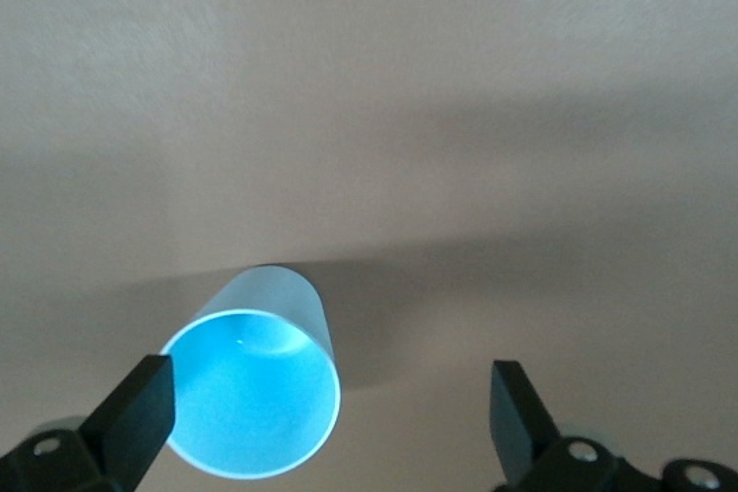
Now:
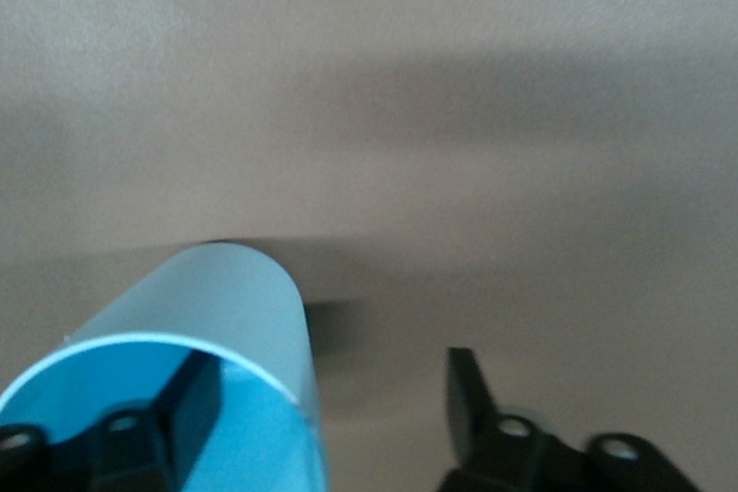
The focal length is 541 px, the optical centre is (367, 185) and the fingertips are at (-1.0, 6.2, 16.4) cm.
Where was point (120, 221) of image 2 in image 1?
[197, 247]
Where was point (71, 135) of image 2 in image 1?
[170, 174]
